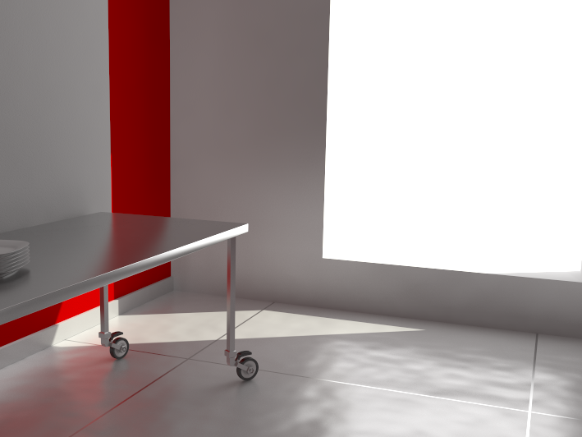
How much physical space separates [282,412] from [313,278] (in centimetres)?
155

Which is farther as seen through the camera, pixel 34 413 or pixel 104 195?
pixel 104 195

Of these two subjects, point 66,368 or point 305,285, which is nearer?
point 66,368

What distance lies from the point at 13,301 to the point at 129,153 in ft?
7.91

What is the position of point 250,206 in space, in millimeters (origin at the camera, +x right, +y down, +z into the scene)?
(-241, -71, 4352)

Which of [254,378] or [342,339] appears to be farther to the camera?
[342,339]

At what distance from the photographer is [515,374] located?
10.7 ft

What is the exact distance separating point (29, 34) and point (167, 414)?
1.54 metres

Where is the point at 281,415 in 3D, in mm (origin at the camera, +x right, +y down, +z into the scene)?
(-35, 749, 2759)

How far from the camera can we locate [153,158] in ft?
14.1

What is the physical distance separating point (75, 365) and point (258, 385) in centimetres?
85

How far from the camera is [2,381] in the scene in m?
3.02

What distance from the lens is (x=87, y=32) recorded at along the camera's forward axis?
10.3 ft

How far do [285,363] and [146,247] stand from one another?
3.80ft

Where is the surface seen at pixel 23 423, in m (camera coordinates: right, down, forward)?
(-0.98, 0.75, 2.62)

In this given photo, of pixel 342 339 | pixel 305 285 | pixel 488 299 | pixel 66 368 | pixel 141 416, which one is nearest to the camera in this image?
pixel 141 416

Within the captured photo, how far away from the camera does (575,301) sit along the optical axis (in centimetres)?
380

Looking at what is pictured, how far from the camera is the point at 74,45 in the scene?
3.05m

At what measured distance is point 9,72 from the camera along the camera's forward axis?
2.70 meters

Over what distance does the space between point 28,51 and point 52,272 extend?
3.75ft

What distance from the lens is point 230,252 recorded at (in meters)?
2.96

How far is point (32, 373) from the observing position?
312 cm

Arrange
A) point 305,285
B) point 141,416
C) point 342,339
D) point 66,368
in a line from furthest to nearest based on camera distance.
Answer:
1. point 305,285
2. point 342,339
3. point 66,368
4. point 141,416
